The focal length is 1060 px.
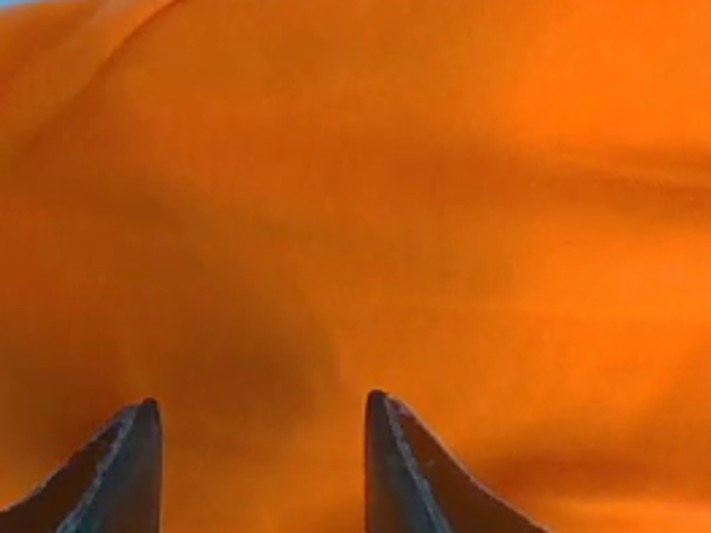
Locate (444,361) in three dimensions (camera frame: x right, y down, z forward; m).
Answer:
(0.013, 0.014, 0.162)

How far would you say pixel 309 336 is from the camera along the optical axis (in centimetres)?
15.6

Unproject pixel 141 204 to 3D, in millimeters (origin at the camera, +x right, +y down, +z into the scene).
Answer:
(-29, -8, 141)

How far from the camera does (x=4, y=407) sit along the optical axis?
0.146m

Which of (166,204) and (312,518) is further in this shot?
(312,518)

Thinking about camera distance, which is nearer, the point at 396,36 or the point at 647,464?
the point at 396,36

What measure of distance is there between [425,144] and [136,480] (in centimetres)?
6.1

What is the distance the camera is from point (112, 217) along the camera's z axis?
0.463 feet

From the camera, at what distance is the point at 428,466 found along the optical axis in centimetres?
11.6

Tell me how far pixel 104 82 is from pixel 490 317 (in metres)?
0.067

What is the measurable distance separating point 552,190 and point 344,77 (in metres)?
0.036

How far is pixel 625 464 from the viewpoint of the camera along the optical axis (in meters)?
0.177

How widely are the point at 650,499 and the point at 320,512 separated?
0.055 meters

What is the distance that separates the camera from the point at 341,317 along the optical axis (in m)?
0.155

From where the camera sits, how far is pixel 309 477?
0.163 metres

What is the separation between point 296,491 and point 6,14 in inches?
3.22

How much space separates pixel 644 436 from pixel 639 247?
0.114 feet

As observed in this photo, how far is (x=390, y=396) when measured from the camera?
0.162 meters

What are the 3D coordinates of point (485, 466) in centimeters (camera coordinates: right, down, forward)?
(2.0, 3.2, 17.0)

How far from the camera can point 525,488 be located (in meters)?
0.172
